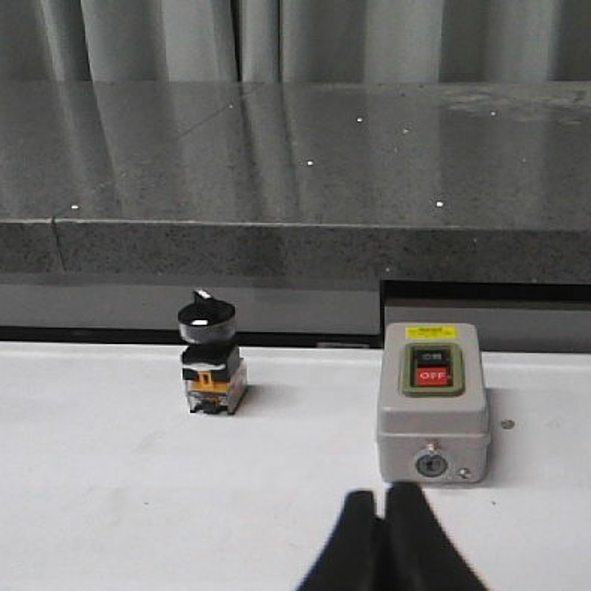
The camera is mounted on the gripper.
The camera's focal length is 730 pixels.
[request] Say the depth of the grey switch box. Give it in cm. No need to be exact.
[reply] 38 cm
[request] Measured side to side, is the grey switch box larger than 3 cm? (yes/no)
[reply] yes
